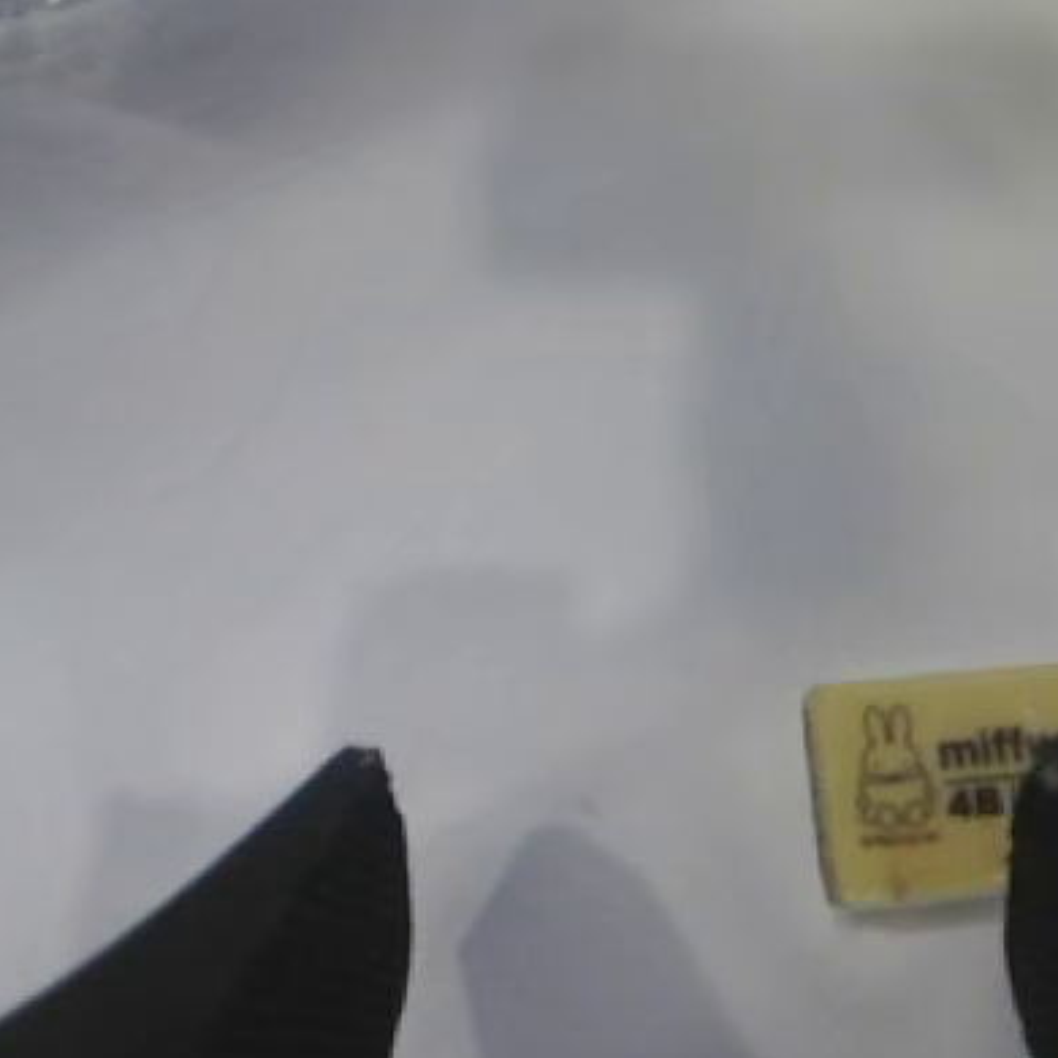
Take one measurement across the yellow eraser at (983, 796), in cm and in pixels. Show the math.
Physical size ~ 2.2 cm
Opposite edges: (971, 672), (994, 899)
Apparent size = sqrt((994 - 971)**2 + (899 - 672)**2) = 228 px
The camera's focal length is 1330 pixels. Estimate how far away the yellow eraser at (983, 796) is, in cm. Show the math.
Depth = focal length * physical size / apparent size = 1330 * 2.2 / 228 = 12.8 cm
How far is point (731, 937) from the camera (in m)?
0.137
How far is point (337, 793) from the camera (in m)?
0.105
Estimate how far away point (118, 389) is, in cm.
15.0
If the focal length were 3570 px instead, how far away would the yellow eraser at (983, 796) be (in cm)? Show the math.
Depth = focal length * physical size / apparent size = 3570 * 2.2 / 228 = 34.4 cm
